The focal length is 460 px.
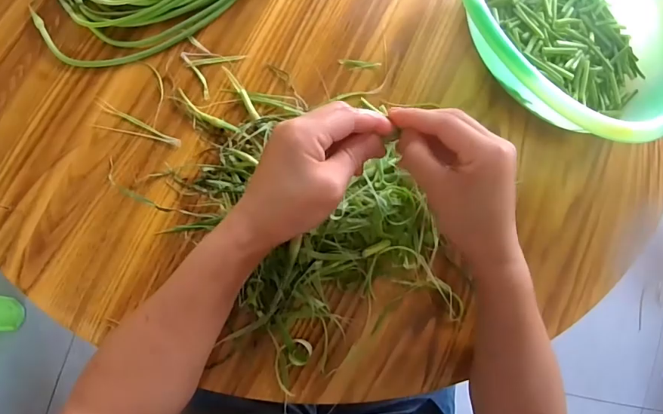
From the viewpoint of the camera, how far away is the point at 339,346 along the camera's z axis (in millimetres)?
366

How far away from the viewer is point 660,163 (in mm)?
446

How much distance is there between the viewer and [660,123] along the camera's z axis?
0.34 m

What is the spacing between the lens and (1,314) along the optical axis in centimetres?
79.5

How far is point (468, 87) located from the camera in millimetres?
434

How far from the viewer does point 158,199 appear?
375 millimetres

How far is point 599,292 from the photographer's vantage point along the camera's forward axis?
1.329ft

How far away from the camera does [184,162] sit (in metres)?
0.38

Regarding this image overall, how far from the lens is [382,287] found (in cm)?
38.0
